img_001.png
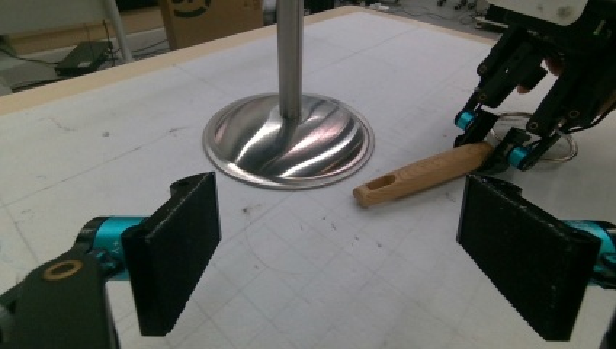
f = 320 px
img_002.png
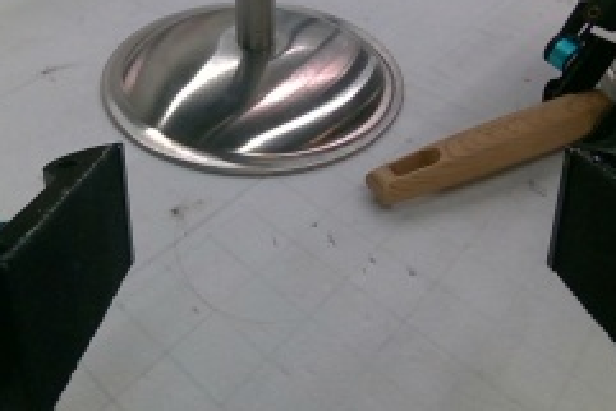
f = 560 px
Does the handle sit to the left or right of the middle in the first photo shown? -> right
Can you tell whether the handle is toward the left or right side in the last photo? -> right
